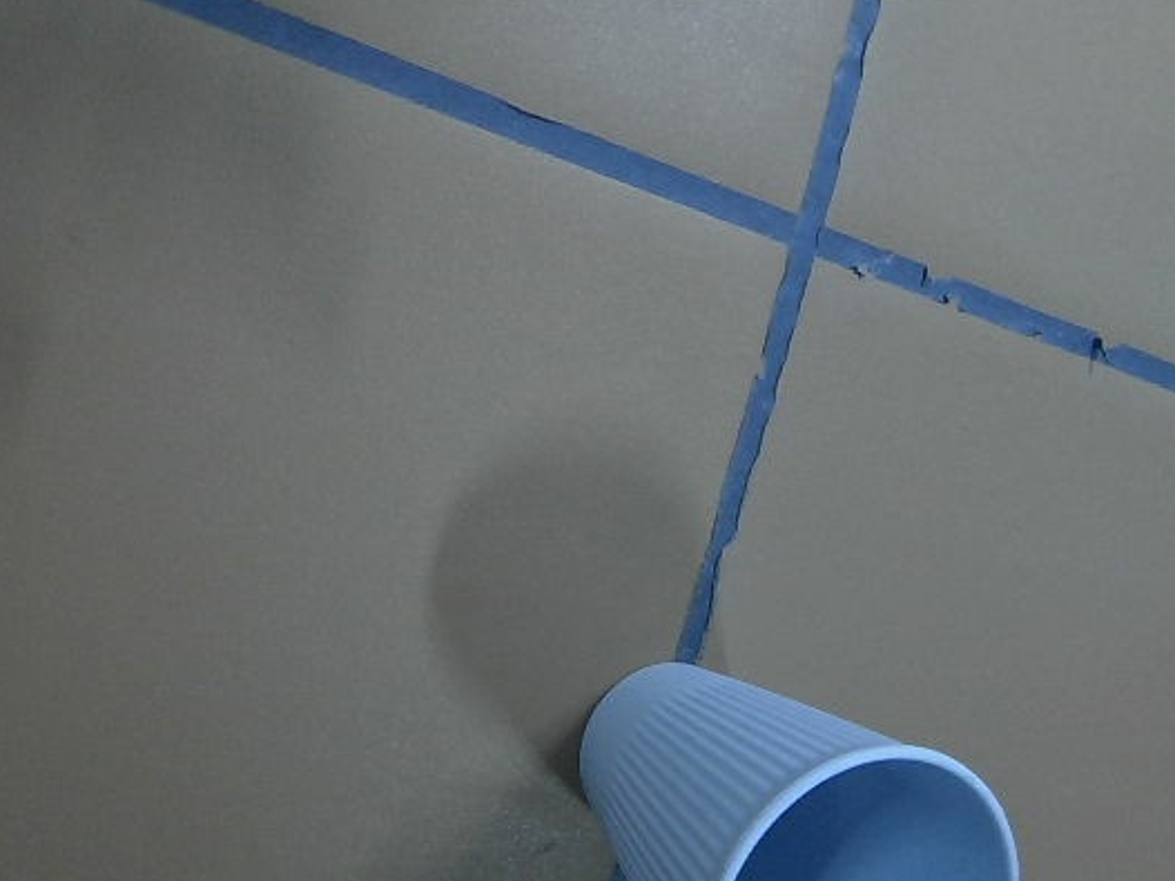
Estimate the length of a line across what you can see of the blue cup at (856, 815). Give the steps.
True size ≈ 10.2 cm
Edges: (600, 815), (1004, 815)
Apparent size = 1004 − 600 = 404 px
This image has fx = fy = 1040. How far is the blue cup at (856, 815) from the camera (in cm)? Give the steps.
Distance from the camera = focal length × true size / apparent size = 1040 × 10.2 / 404 = 26.3 cm
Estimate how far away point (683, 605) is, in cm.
32.2
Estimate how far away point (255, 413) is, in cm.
27.3
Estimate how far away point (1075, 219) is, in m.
0.361
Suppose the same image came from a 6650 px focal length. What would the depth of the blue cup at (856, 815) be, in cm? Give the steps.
Distance from the camera = focal length × true size / apparent size = 6650 × 10.2 / 404 = 167.9 cm
